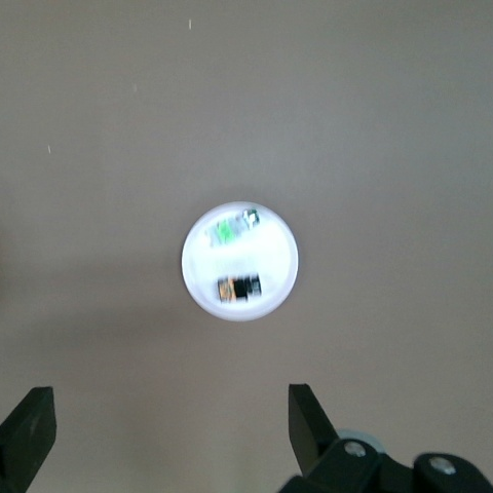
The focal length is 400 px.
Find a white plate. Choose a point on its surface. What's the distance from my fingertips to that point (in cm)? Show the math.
Where the fingertips would meet: pixel (171, 392), depth ≈ 16.4 cm
White plate: pixel (264, 251), depth ≈ 64.2 cm
Forward = object depth - fingertip depth = 64.2 - 16.4 = 47.8 cm
Right of the fingertips ≈ 11.9 cm
Down from the fingertips ≈ -5.5 cm
Distance = √(forward² + right² + down²) = √(47.8² + 11.9² + (-5.5)²) = 49.6 cm
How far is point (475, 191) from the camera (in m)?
0.632
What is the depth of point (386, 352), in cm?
66.1
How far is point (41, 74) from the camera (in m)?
0.624
